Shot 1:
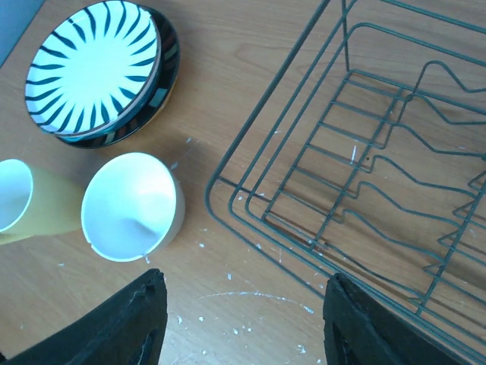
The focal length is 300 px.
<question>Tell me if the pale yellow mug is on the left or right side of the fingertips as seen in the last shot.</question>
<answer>left</answer>
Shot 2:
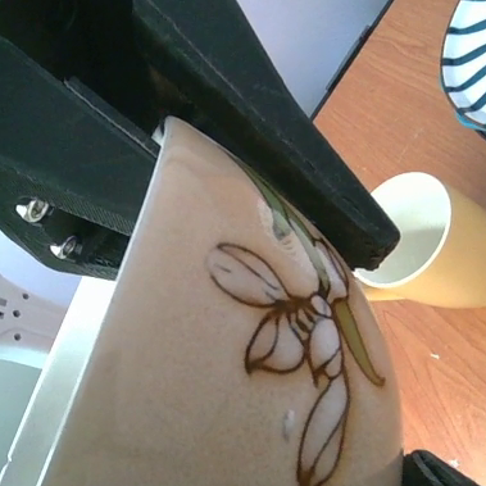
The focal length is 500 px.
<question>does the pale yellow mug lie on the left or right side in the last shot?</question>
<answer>right</answer>
